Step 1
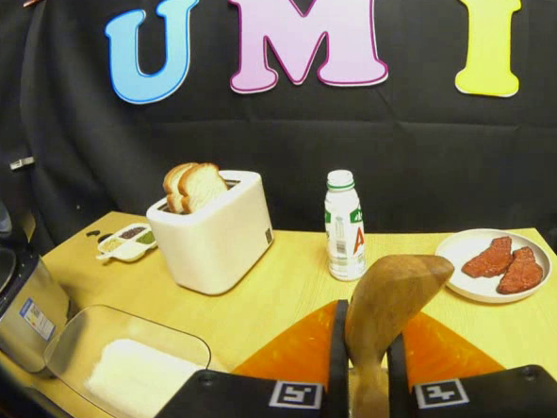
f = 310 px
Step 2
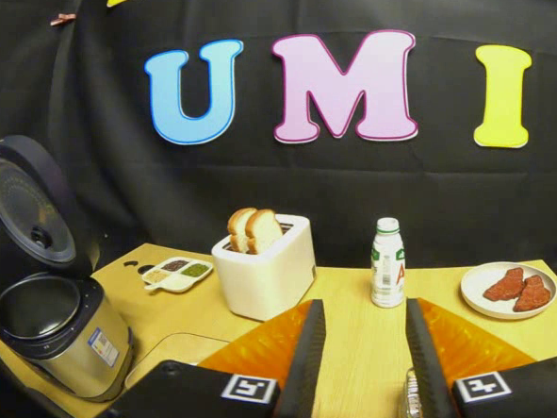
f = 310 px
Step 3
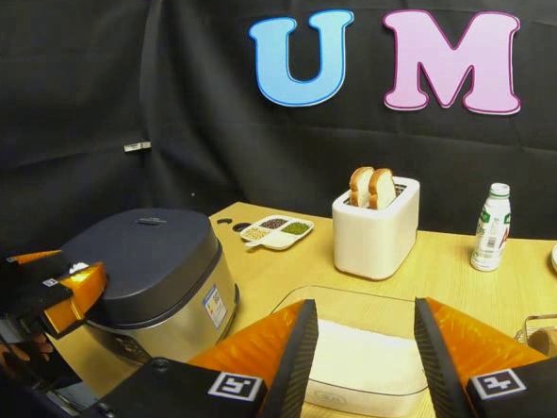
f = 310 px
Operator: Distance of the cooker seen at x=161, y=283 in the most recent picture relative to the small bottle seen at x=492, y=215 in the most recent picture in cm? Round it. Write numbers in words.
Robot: Fifty-four centimetres.
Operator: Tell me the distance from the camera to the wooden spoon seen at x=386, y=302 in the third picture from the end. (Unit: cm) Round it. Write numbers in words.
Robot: Nine centimetres.
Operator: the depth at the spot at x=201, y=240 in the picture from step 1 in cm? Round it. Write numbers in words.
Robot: Forty-five centimetres.
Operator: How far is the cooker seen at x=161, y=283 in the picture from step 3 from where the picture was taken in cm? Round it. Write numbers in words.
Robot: Twenty-nine centimetres.
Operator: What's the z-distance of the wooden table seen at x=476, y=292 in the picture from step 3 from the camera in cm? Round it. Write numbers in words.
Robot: Forty-five centimetres.
